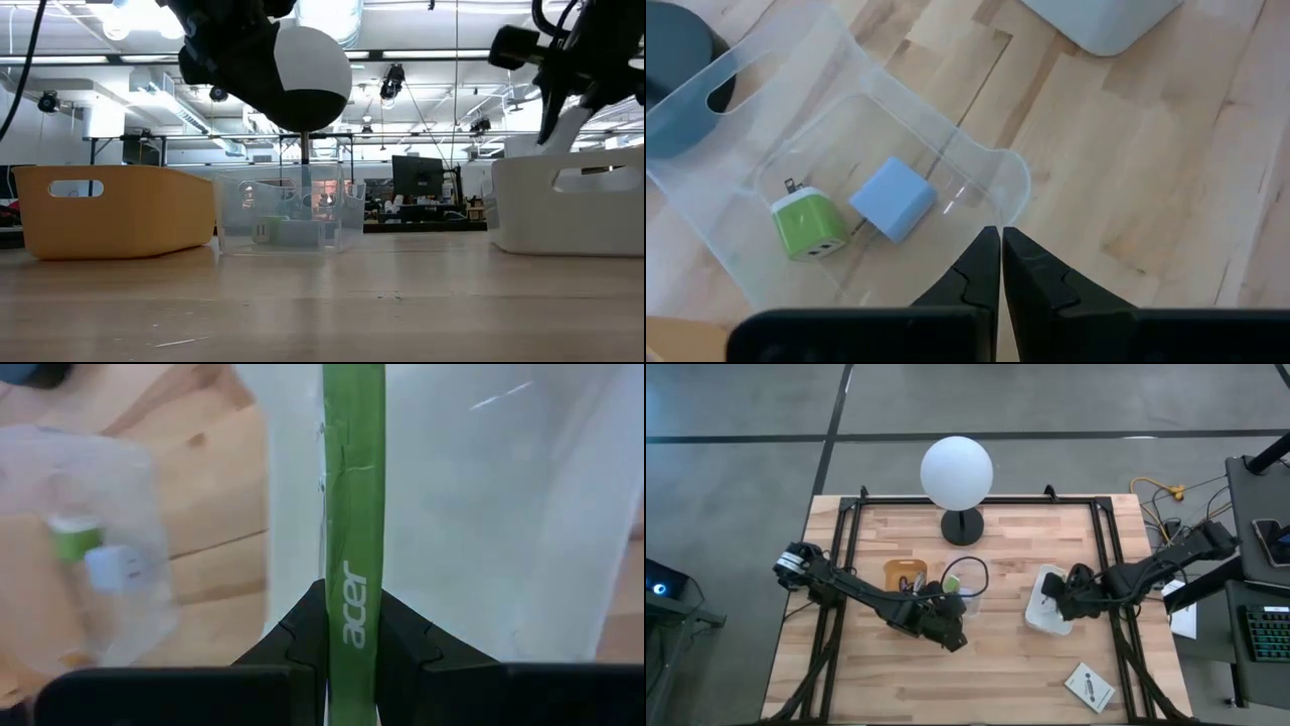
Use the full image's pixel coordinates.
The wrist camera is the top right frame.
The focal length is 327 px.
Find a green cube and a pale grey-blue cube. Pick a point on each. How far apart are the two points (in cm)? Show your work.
Green cube: pixel (807, 223), depth ≈ 20.3 cm
Pale grey-blue cube: pixel (894, 197), depth ≈ 21.2 cm
Difference across the image ≈ 5.5 cm
Depth difference = 21.2 - 20.3 = 0.9 cm
Straight-line distance = sqrt(difference across the image^2 + depth difference^2) = sqrt(5.5^2 + 0.9^2) = 5.6 cm
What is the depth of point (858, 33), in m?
0.30
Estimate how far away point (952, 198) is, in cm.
24.1
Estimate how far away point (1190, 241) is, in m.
0.22
